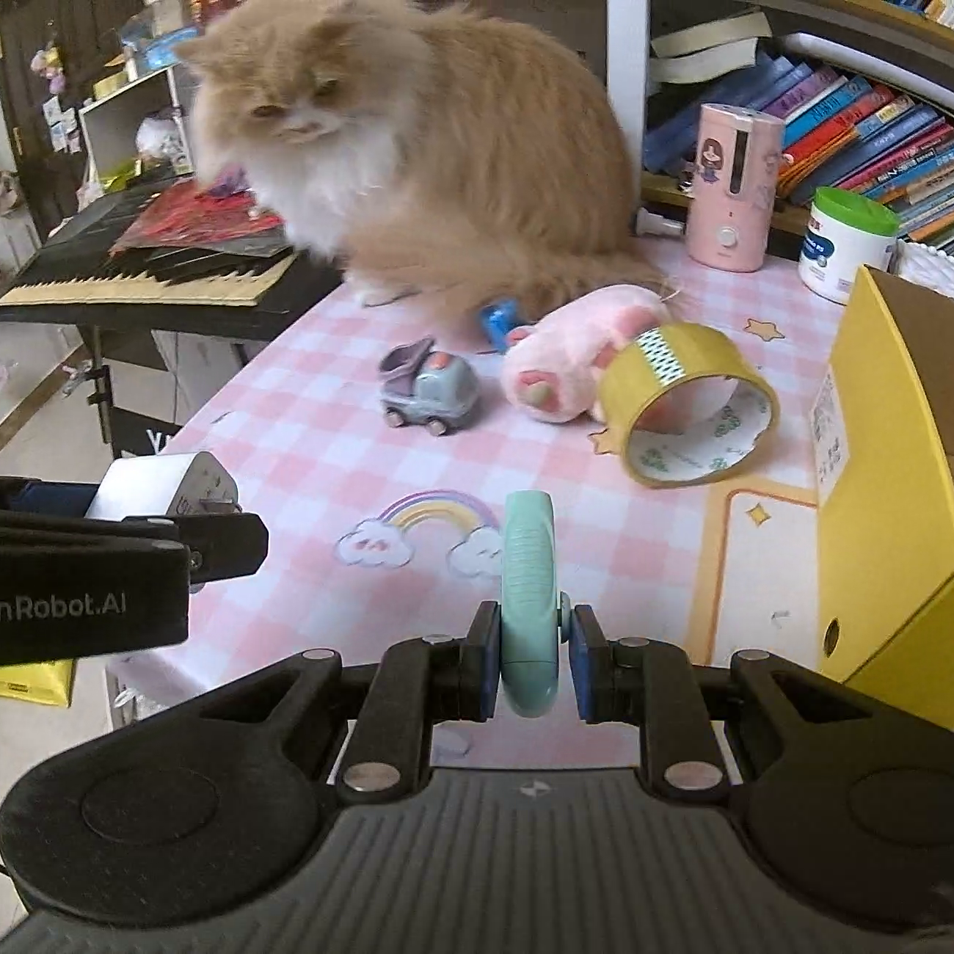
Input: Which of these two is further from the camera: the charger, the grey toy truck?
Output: It would be the grey toy truck.
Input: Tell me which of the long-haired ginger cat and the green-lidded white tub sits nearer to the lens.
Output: The long-haired ginger cat.
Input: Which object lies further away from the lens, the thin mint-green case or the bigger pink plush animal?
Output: That's the bigger pink plush animal.
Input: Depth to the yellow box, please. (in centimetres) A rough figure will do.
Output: Roughly 17 cm from the viewpoint.
